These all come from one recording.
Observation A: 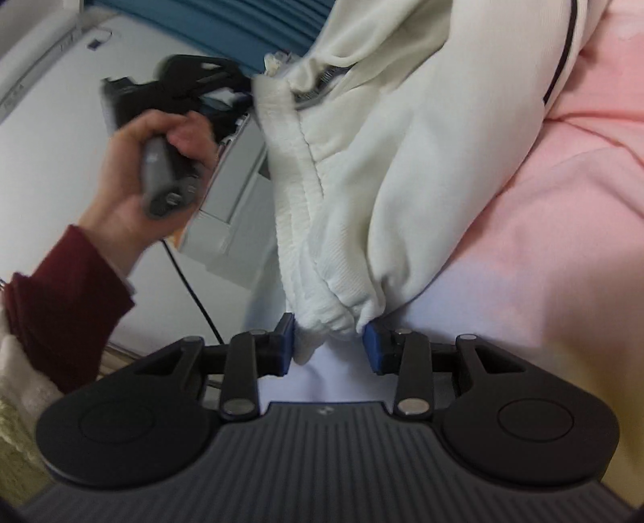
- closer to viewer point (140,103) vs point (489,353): point (489,353)
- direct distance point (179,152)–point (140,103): 8.6cm
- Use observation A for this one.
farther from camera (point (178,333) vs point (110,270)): point (178,333)
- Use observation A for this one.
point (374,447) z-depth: 4.7cm
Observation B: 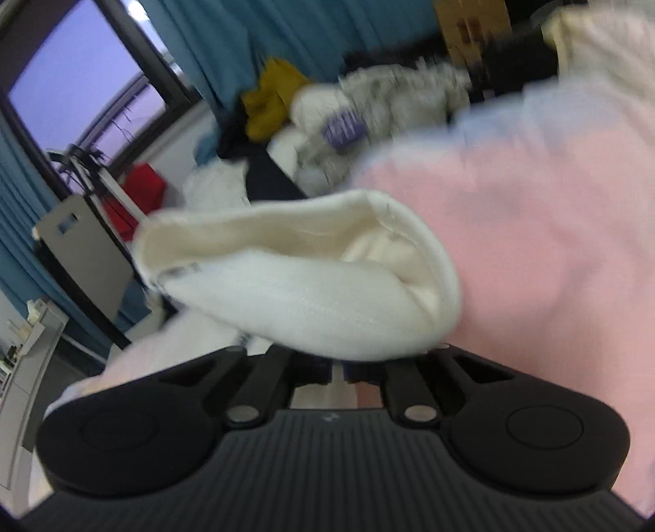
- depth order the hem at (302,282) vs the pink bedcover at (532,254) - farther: the pink bedcover
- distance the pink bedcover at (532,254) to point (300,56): 122.2cm
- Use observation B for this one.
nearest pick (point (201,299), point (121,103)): point (201,299)
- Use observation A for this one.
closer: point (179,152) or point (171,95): point (179,152)
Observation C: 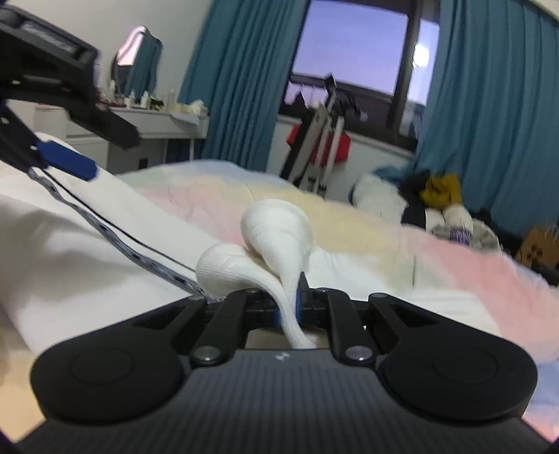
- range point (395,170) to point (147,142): 172.3cm
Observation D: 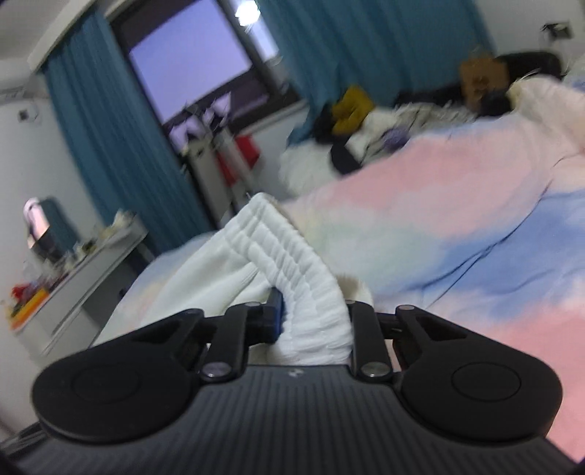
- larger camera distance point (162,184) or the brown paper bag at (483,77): point (162,184)
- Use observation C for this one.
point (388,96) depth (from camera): 160.5cm
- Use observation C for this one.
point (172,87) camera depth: 171.8cm
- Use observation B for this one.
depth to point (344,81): 74.2cm
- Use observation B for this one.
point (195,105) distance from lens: 109.7cm
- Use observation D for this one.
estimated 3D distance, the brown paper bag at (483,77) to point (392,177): 122.4cm
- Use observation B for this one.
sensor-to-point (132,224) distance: 101.9cm
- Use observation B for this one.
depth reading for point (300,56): 103.3cm
